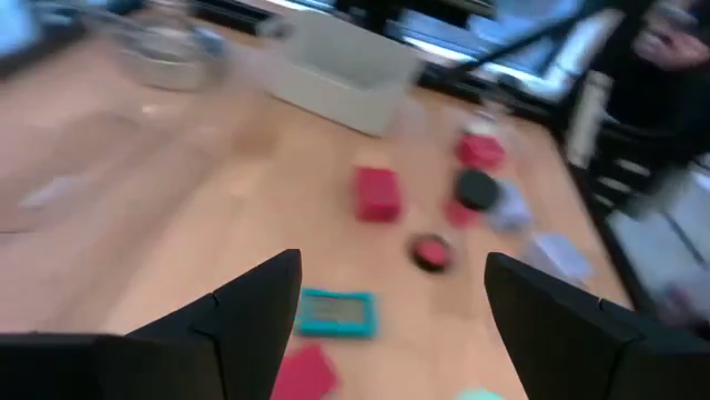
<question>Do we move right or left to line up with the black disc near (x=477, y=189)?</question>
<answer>right</answer>
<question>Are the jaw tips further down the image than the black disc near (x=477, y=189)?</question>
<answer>yes</answer>
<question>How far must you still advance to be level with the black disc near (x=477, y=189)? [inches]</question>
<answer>7.1 inches</answer>
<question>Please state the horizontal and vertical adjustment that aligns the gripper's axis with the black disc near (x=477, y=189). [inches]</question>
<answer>3.4 inches right, 1.3 inches down</answer>
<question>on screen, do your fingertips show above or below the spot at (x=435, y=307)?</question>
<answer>above</answer>
